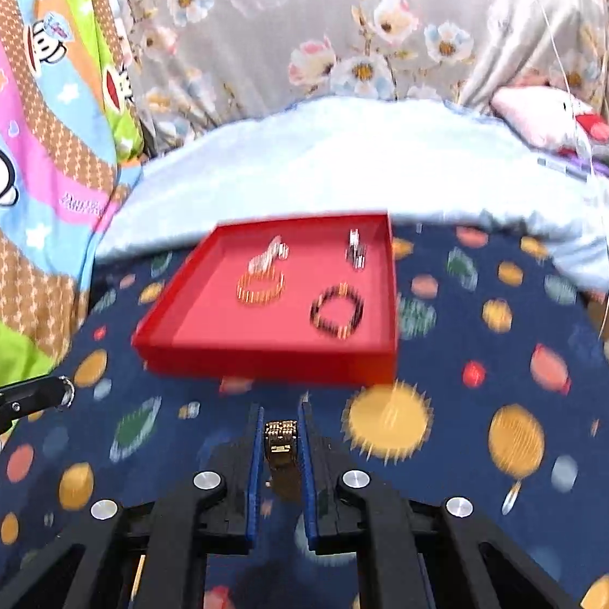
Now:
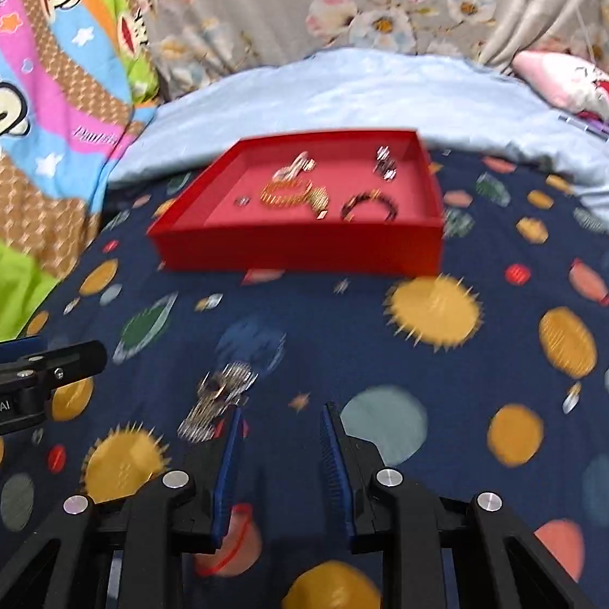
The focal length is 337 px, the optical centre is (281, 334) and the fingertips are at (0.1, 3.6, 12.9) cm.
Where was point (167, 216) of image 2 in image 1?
[148, 322]
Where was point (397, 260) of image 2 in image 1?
[355, 373]
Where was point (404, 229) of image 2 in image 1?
[358, 355]
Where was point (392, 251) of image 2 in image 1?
[350, 366]
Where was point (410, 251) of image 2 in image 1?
[366, 366]
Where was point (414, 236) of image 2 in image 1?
[368, 359]
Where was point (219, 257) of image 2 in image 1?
[196, 364]
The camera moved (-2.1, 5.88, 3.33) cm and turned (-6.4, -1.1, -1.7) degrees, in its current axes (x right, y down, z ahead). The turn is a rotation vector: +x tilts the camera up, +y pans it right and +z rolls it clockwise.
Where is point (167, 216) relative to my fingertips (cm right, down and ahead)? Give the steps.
In image 1: (148, 322)
Lens distortion: too large to triangulate
Estimated depth ≈ 28.9 cm
Right of the camera ≈ -10.7 cm
Down from the camera ≈ -11.0 cm
From the fingertips = (right, down, depth) − fingertips = (-10.7, -11.0, 28.9) − (0.1, 3.6, 12.9) = (-10.8, -14.6, 16.0) cm
Between the fingers? no
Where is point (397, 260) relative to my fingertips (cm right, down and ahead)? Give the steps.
In image 1: (355, 373)
Lens distortion: too large to triangulate
Estimated depth ≈ 23.0 cm
Right of the camera ≈ 8.4 cm
Down from the camera ≈ -5.4 cm
From the fingertips = (right, down, depth) − fingertips = (8.4, -5.4, 23.0) − (0.1, 3.6, 12.9) = (8.3, -9.0, 10.1) cm
Between the fingers? no
